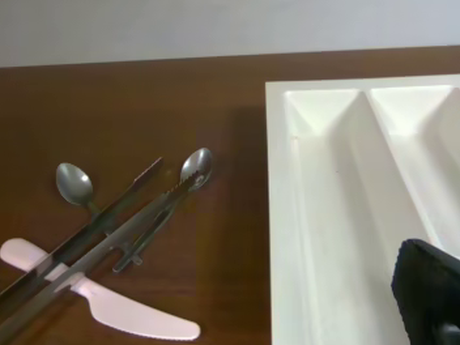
Q1. With respect to the gripper, is the pale pink plastic knife located on the left or on the right?
A1. left

Q2. What's the range from the camera to the pale pink plastic knife?
A2. 10.8 inches

Q3. In the gripper's frame, where vertically is the pale pink plastic knife compared with the gripper's line of pointing?
A3. 6.4 inches down

